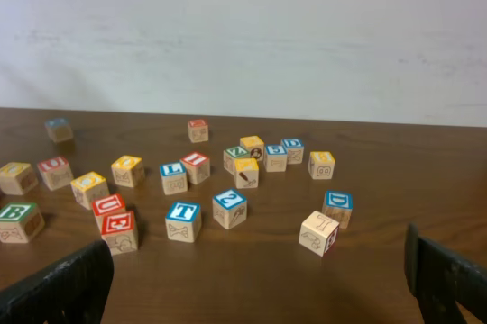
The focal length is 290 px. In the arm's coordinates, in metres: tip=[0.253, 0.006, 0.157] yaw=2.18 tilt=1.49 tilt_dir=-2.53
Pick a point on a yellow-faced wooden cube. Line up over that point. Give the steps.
Yellow-faced wooden cube: pixel (89, 185)
Spot straight below the gripper: below the image
Offset right in the image ~ -0.196 m
Offset up in the image ~ 0.220 m
Image right, in the arm's axes = (cos(yaw), sin(yaw)) = (cos(2.18), sin(2.18)) = (-0.572, 0.820)
Image up, in the arm's axes = (-sin(yaw), cos(yaw)) = (-0.820, -0.572)
Move = offset right * image right + offset up * image up = -0.196 * (-0.572, 0.820) + 0.220 * (-0.820, -0.572) = (-0.068, -0.287) m
New position = tip + move = (0.253, 0.006) + (-0.068, -0.287) = (0.185, -0.281) m
Distance to move = sqrt((-0.068)**2 + (-0.287)**2) = 0.295 m
Lined up before the move (within 0.02 m)? 0.295 >= 0.02, so no
